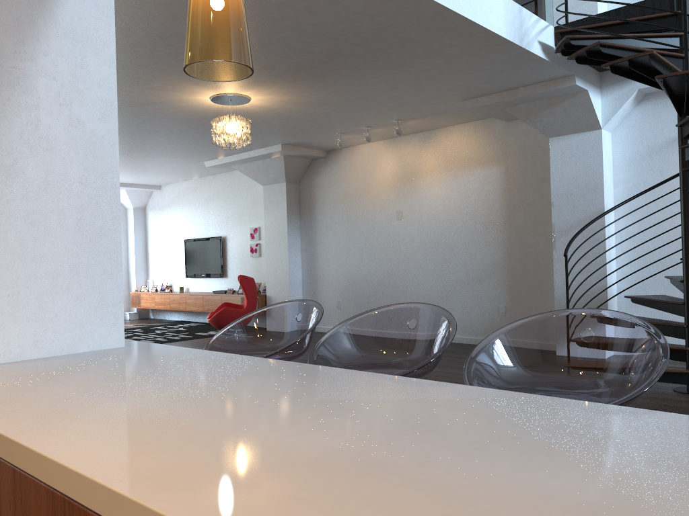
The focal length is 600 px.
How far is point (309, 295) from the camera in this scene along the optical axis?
33.4ft

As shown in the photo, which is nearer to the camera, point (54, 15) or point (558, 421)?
point (558, 421)

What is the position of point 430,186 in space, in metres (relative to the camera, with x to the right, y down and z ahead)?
(1.23, -1.02, 8.47)

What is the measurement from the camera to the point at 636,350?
1.62 meters

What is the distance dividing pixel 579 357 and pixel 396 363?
0.66 metres

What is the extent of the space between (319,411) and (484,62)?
4990 mm

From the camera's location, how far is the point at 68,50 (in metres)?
2.30

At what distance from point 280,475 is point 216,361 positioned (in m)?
1.14

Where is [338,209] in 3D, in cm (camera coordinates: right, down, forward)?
(-10, -78, 969)

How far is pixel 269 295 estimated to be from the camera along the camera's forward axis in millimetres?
10428

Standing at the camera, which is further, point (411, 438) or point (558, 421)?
point (558, 421)

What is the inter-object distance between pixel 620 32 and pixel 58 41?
15.2 ft

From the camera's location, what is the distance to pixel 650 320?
17.6 ft

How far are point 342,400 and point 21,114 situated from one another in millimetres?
1652

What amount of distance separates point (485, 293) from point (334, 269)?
109 inches

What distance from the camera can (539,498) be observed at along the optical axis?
788 mm

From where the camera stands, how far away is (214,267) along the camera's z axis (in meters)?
11.9

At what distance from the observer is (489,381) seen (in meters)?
1.72

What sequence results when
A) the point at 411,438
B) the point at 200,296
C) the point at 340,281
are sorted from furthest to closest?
the point at 200,296 > the point at 340,281 > the point at 411,438

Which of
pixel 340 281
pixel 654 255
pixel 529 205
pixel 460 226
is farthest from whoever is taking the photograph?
pixel 340 281

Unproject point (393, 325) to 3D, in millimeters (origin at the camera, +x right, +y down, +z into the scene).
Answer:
(185, 256, 2259)

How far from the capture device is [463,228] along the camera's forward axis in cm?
812
